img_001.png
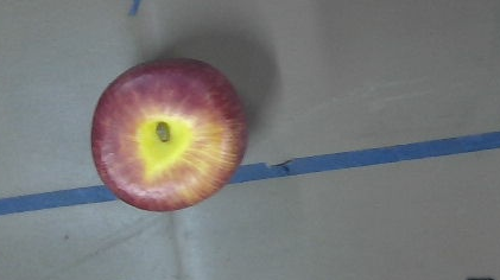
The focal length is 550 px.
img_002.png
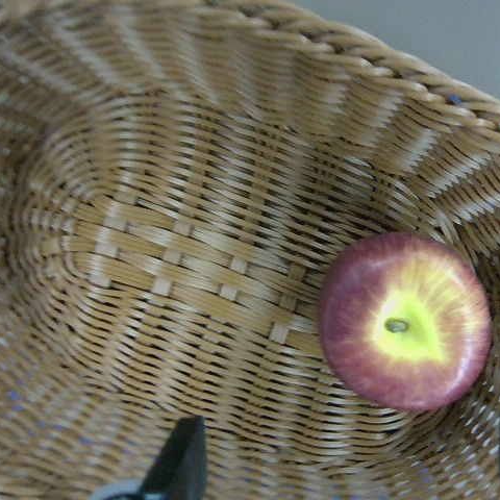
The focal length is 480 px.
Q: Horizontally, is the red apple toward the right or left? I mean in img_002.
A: right
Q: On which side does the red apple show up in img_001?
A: left
